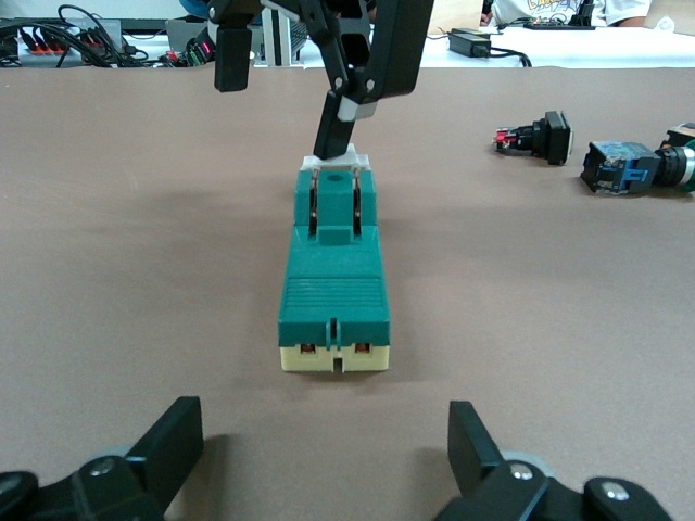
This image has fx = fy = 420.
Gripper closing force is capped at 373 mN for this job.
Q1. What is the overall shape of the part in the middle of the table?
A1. It is a roughly rectangular block that narrows towards its far end.

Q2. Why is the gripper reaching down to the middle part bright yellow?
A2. It isn't yellow; it's mostly black.

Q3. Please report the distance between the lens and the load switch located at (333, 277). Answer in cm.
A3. Maybe 17.6 cm.

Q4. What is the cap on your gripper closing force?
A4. The closing force is capped at 373 mN.

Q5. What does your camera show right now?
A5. A teal and cream electrical-looking part sits on a brownish tabletop with a black robotic gripper reaching down to its far end, while cables and other small parts lie farther back.

